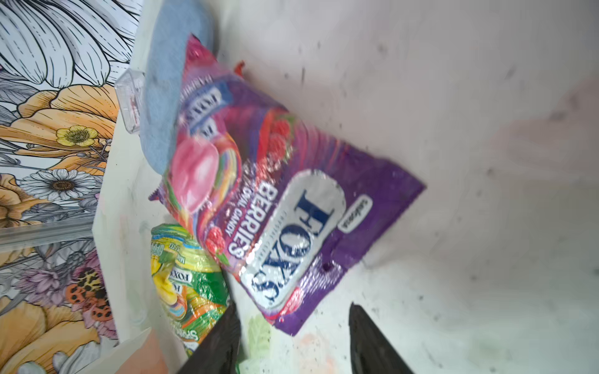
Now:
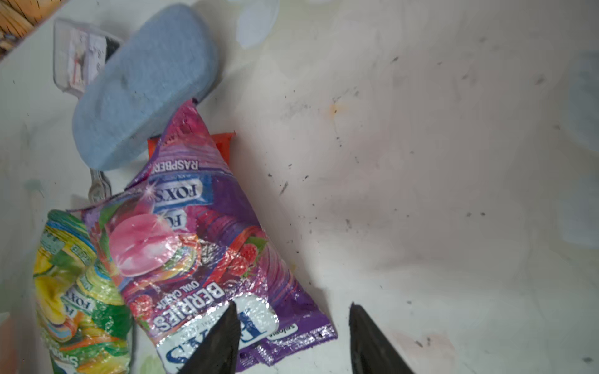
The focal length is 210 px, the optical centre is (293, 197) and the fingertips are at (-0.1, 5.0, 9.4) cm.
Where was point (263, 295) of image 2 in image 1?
[312, 166]
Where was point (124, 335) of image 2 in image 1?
[223, 302]
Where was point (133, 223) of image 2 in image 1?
[180, 156]
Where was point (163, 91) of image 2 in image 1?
[179, 62]
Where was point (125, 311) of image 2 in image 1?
[217, 277]
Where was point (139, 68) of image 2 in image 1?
[160, 60]
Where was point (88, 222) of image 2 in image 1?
[161, 194]
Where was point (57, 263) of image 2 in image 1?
[163, 261]
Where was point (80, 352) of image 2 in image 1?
[195, 325]
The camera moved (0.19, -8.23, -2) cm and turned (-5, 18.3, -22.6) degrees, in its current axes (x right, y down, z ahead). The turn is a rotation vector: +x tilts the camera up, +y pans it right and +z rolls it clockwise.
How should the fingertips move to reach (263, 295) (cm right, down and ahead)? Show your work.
Same point in image 1: (312, 166)
Lens distortion: small
With the camera's turn undone = (312, 166) rotated by (5, -18.3, 22.6) degrees = (260, 143)
Parallax in y = 143 - 295 = -152 px
Pixels from centre = 143 - 197 = -54 px
Depth = (focal length · move down - pixels from centre · move ahead) / parallax = (210 · (-8.23) - (-54) · (-2)) / (-152) = (-1728.3 - 108) / (-152) = -1836.3 / (-152) = 12.1 cm
Right of the camera ≈ -1.7 cm
Down from the camera ≈ 5.2 cm
Offset = (right, down, depth) - fingertips = (-1.7, 5.2, 12.1) - (-0.1, 5.0, 9.4) = (-1.6, 0.2, 2.7) cm
Would closing now pinch that exact spot? no
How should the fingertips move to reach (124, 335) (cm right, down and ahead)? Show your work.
Same point in image 1: (223, 302)
Lens distortion: small
With the camera's turn undone = (223, 302) rotated by (5, -18.3, 22.6) degrees = (101, 245)
Parallax in y = 245 - 335 = -90 px
Pixels from centre = 245 - 197 = 48 px
Depth = (focal length · move down - pixels from centre · move ahead) / parallax = (210 · (-8.23) - 48 · (-2)) / (-90) = (-1728.3 - (-96)) / (-90) = -1632.3 / (-90) = 18.1 cm
Right of the camera ≈ -14.6 cm
Down from the camera ≈ 11.1 cm
Offset = (right, down, depth) - fingertips = (-14.6, 11.1, 18.1) - (-0.1, 5.0, 9.4) = (-14.5, 6.1, 8.7) cm
Would closing now pinch that exact spot? no
